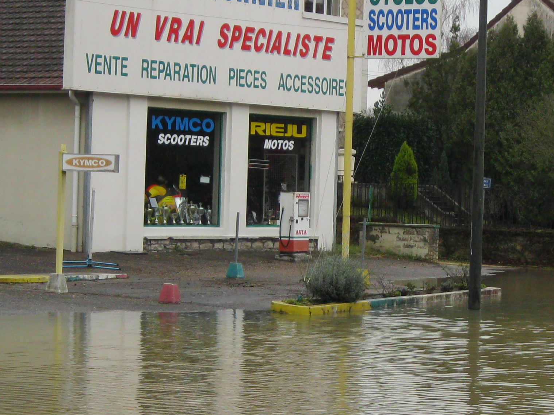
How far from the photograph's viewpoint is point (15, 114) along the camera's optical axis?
93.2 ft

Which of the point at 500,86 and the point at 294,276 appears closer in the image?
the point at 294,276

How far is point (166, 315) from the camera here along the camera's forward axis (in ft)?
62.4

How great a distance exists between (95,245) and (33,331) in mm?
10724

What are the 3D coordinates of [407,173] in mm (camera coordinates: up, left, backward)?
(1043, -3966, -40969)

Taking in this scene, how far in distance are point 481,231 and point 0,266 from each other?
8.84 metres

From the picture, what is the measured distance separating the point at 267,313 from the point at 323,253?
10.9 m

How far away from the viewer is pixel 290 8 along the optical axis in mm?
30744

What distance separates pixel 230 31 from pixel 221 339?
1402cm

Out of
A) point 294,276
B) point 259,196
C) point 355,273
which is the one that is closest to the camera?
point 355,273

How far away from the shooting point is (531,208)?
39.6 meters

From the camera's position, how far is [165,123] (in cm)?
2884

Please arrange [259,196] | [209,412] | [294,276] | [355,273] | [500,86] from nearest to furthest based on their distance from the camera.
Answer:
[209,412] → [355,273] → [294,276] → [259,196] → [500,86]

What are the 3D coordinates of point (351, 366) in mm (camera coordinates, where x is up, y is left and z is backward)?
(-1680, -783, -14239)

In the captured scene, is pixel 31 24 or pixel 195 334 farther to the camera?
pixel 31 24

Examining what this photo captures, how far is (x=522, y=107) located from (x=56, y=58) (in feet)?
63.5

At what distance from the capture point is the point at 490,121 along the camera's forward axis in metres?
44.3

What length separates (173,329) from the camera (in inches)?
686

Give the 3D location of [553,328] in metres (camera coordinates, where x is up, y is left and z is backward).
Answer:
(-1.71, -3.91, -18.87)

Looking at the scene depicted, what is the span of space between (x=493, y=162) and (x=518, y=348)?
26.3 meters

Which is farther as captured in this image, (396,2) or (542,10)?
(542,10)

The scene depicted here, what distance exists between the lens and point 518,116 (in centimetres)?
4154

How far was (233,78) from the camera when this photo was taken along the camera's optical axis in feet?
96.9
